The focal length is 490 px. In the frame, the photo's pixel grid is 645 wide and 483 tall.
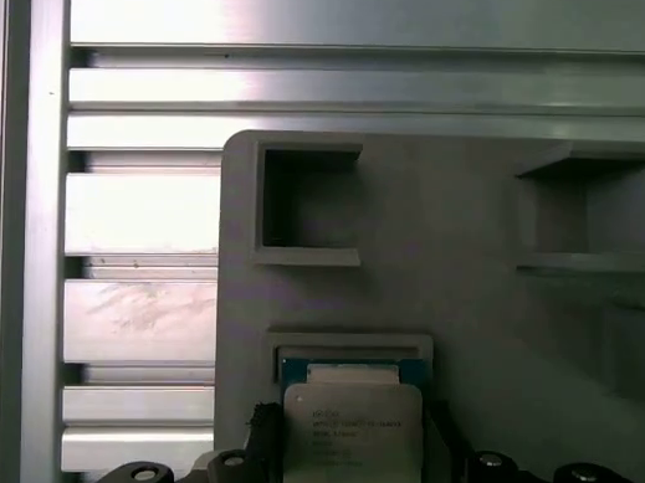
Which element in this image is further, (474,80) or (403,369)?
(474,80)

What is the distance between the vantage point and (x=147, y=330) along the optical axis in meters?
0.18

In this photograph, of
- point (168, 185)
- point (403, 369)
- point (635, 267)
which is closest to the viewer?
point (635, 267)

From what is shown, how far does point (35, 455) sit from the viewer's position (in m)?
0.18

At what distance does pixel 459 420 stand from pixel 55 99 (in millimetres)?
191

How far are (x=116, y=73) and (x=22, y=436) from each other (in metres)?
0.14

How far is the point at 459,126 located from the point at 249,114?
0.08 m

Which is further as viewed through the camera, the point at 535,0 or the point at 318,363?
the point at 535,0

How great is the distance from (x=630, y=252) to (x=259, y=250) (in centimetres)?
11.7

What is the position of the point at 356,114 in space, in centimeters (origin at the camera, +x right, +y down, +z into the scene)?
(1.3, -4.8, 18.6)

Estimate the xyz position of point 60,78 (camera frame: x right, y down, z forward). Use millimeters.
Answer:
(-99, -62, 183)

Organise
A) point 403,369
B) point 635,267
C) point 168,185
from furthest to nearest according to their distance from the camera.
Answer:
point 168,185
point 403,369
point 635,267

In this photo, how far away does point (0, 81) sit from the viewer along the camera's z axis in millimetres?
181

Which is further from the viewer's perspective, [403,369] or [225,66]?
[225,66]

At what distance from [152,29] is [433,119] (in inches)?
4.44

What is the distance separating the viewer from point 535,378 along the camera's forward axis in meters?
0.18

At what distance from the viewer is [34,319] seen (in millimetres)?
183

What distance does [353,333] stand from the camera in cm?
17.1

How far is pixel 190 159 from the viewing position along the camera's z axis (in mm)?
185

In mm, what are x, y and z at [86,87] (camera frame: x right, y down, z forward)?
(-90, -59, 184)

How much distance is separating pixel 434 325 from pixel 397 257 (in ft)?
0.09

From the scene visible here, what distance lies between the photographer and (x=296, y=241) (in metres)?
0.18

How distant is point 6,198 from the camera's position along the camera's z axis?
0.18 metres
